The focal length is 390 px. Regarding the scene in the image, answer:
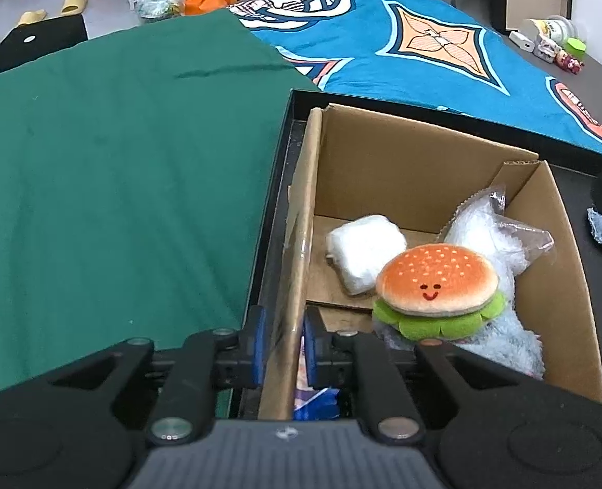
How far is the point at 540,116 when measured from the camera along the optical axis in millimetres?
390

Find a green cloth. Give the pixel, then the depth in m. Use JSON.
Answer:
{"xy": [82, 167], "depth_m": 0.290}

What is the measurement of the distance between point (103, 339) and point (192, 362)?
0.169 m

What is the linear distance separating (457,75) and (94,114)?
1.356 ft

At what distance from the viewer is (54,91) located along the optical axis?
341 mm

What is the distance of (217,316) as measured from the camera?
0.233 metres

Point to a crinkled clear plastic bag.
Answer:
[493, 229]

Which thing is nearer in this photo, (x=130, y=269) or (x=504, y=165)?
(x=504, y=165)

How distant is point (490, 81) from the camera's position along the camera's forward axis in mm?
417

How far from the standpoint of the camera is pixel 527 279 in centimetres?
20.2

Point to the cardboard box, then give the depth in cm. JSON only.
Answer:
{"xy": [571, 271], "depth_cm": 16.4}

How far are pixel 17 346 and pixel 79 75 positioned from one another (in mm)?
310

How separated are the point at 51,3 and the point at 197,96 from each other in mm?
1812

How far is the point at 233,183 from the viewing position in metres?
0.293

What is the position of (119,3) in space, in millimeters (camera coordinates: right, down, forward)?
(-771, -1024, 1292)

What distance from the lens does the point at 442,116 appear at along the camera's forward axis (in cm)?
30.8

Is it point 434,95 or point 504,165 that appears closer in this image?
point 504,165

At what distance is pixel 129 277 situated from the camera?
0.241m

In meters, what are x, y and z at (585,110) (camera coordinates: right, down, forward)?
(0.405, -0.180, 0.414)

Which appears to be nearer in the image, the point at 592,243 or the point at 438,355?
the point at 438,355

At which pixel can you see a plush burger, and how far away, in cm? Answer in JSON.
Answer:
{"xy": [438, 289], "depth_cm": 15.0}
